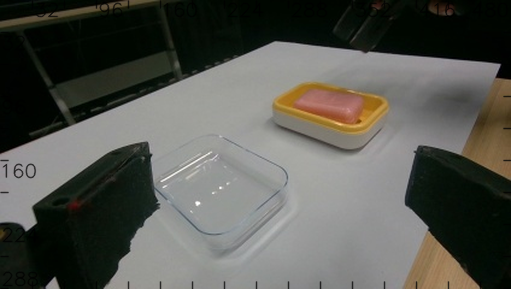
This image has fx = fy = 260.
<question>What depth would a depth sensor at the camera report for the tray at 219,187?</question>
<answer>27.5 centimetres</answer>
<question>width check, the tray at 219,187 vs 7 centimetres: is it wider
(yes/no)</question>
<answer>Yes</answer>
